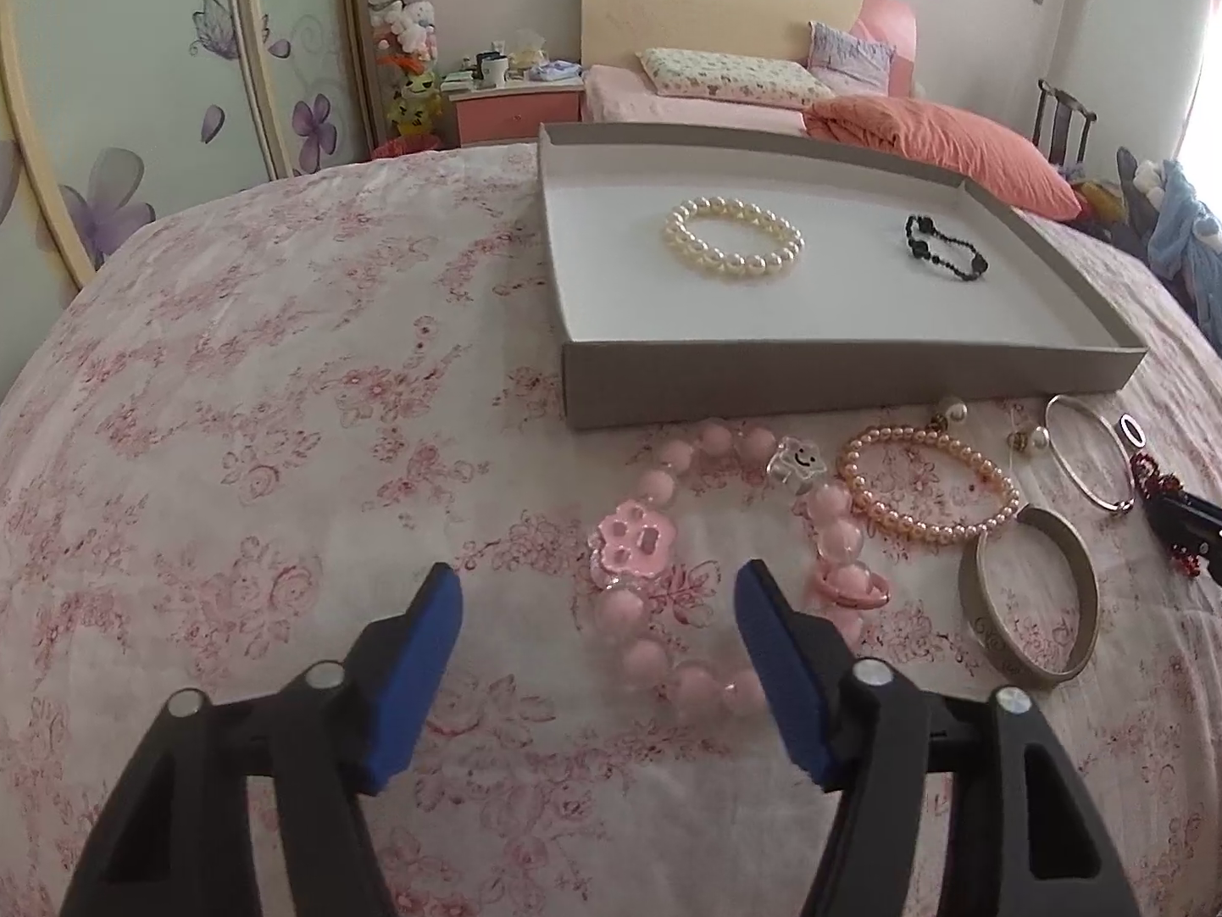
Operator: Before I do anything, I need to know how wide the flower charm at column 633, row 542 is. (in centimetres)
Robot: 1.9 cm.
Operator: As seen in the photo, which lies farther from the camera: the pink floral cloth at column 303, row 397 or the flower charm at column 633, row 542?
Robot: The pink floral cloth.
